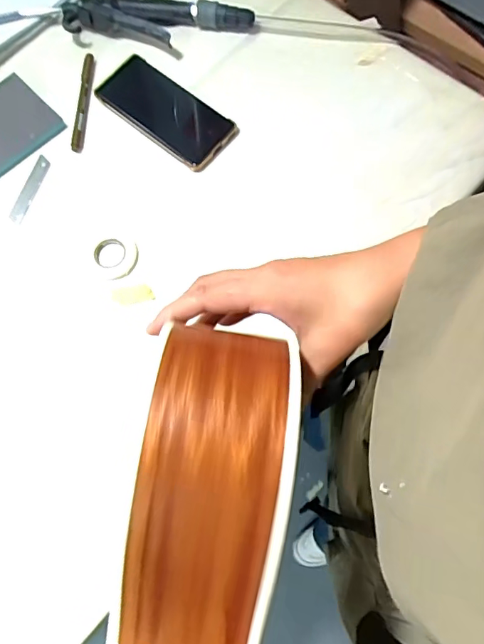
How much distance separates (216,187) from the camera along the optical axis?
54.7 centimetres

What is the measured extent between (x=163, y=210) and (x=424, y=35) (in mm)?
580

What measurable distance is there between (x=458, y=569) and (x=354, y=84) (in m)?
0.55

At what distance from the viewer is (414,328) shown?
251 millimetres

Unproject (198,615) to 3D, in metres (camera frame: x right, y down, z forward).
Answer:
(-0.019, 0.130, 0.212)

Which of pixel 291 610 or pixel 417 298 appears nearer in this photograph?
pixel 417 298

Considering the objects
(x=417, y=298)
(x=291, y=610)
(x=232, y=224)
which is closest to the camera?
(x=417, y=298)

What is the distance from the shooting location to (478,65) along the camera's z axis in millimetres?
759

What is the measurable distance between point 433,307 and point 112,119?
1.530 ft

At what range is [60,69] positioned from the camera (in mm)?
589

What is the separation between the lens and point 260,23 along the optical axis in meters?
0.59

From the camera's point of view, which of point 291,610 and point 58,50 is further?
point 291,610

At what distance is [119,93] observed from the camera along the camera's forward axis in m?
0.56

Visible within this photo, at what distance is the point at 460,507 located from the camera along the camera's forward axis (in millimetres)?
196

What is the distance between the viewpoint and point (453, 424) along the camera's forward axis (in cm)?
21.2

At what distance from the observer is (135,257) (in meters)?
0.52

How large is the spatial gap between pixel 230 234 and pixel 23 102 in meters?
0.30

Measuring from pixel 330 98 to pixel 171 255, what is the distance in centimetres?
26.8

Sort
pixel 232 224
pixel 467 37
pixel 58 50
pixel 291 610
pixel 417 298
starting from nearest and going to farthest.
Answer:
pixel 417 298 < pixel 232 224 < pixel 58 50 < pixel 467 37 < pixel 291 610

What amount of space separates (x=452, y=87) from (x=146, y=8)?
0.38 m

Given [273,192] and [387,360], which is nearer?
[387,360]

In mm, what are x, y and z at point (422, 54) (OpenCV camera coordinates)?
(235, -348, 623)

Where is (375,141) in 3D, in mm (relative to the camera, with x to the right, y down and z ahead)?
(155, -210, 557)
